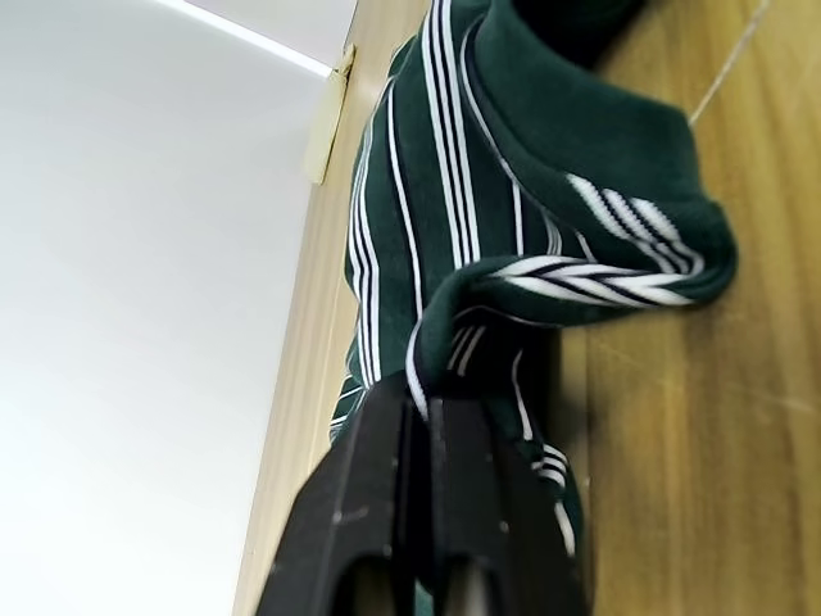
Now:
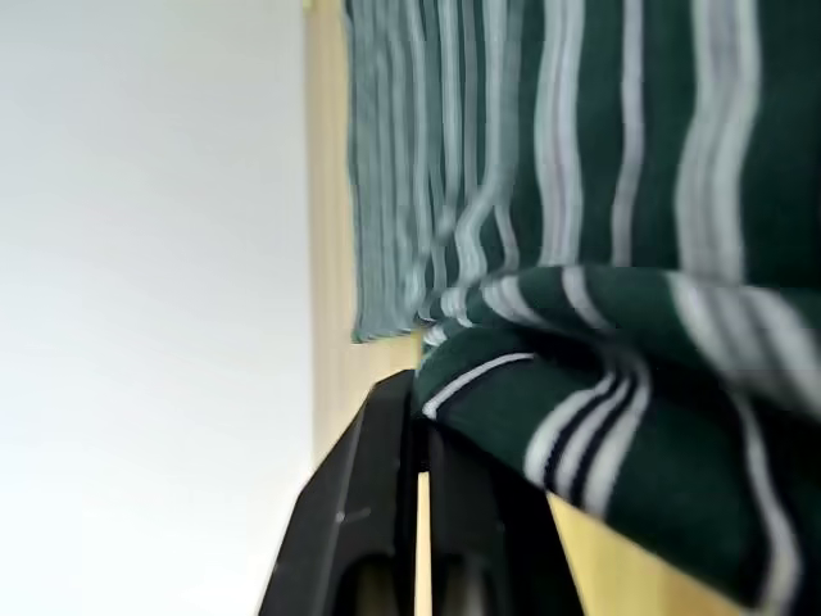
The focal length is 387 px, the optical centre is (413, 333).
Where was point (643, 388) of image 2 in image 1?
moved
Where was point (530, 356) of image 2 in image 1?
on the gripper
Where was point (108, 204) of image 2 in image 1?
[65, 317]
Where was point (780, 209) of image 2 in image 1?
moved
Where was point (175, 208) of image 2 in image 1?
[136, 327]
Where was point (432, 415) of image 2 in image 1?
moved
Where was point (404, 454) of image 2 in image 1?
on the gripper
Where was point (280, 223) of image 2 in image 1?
[242, 350]
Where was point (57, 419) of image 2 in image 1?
out of view
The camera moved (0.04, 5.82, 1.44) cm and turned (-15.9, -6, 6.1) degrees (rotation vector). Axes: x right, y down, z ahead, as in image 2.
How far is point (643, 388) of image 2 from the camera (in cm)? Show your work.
In image 1: it moved, so can't triangulate
Depth ≈ 6.8 cm
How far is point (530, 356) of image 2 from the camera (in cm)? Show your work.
In image 1: it moves with the camera, so can't triangulate
Depth ≈ 7.6 cm
